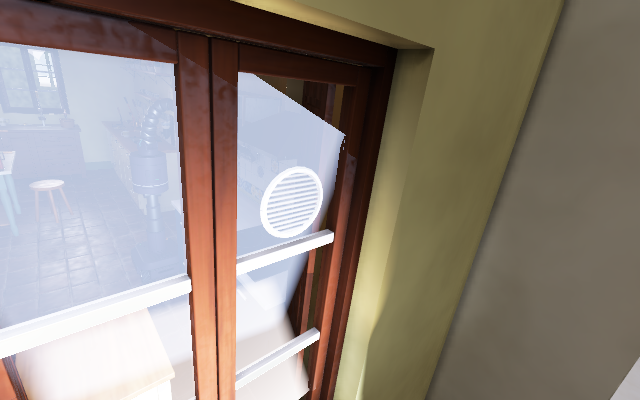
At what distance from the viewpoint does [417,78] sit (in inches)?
23.81

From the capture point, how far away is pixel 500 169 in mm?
1094

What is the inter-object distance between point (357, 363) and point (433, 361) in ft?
2.51

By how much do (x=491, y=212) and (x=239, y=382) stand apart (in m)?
1.09

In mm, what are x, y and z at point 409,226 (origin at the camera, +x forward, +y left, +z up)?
(761, -232, -69)

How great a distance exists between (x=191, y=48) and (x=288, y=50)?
0.17 meters

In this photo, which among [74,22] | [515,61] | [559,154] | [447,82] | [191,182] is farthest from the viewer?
[559,154]

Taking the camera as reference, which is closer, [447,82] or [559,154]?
[447,82]

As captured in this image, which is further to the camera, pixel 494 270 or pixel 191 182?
pixel 494 270

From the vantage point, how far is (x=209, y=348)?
1.991ft

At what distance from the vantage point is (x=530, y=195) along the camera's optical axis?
3.563 feet

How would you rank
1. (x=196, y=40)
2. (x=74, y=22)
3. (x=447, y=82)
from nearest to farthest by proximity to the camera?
1. (x=74, y=22)
2. (x=196, y=40)
3. (x=447, y=82)

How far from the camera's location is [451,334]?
1422 millimetres

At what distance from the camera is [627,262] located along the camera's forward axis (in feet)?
3.02

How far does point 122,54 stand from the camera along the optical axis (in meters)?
0.35

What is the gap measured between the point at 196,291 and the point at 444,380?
1.49 m

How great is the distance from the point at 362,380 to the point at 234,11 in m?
1.00

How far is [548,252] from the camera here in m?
1.07

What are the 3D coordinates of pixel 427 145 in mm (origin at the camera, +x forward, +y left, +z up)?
(678, -249, 126)

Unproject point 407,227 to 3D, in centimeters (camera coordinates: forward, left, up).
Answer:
(75.5, -22.6, -7.1)

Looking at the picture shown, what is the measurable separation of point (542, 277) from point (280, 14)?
125.0 centimetres

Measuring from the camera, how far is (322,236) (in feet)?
2.40

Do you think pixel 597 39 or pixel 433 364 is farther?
pixel 433 364
